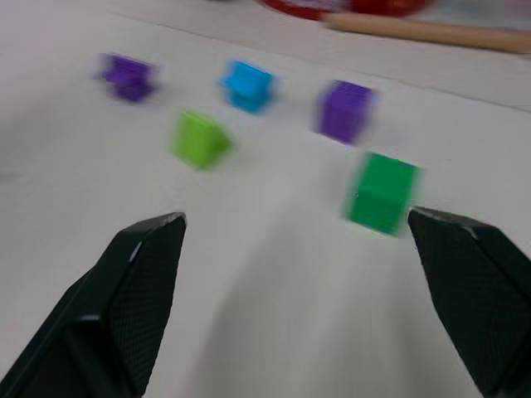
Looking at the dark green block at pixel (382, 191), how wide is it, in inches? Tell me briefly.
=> For the dark green block at pixel (382, 191), the width is 1.2 in.
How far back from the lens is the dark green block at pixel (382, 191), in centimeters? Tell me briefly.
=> The dark green block at pixel (382, 191) is at a depth of 16.4 cm.
